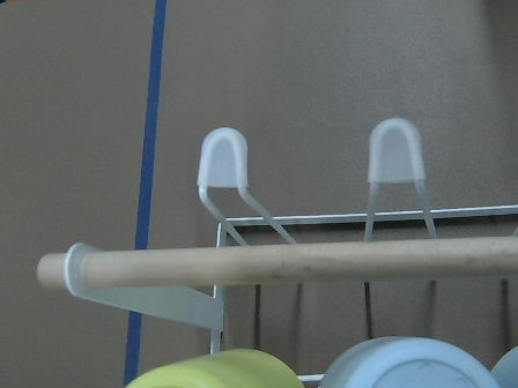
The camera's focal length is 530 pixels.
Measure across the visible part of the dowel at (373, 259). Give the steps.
Actual span ≈ 1.2 cm
Edge pixels: (373, 242), (374, 278)
Apparent span = sqrt((374 - 373)^2 + (278 - 242)^2) = 36 px
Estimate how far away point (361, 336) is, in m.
0.33
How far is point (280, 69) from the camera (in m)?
0.40
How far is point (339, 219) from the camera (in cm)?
35.4
